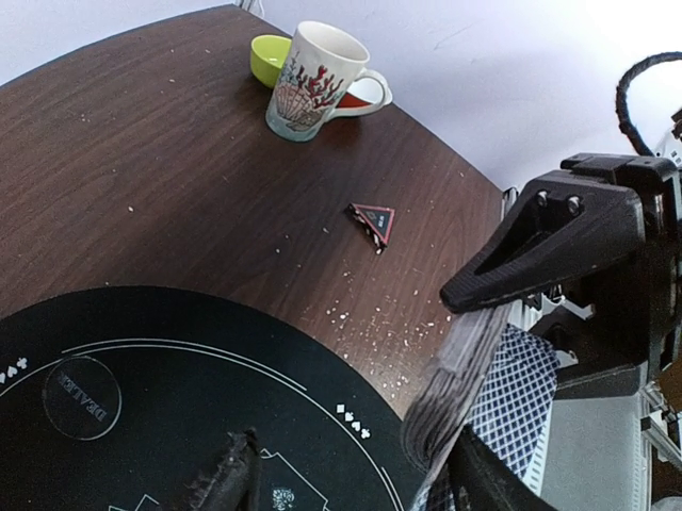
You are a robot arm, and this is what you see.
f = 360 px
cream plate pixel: can't see any cream plate
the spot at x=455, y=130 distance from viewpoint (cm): 67.7
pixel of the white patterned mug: x=314, y=79
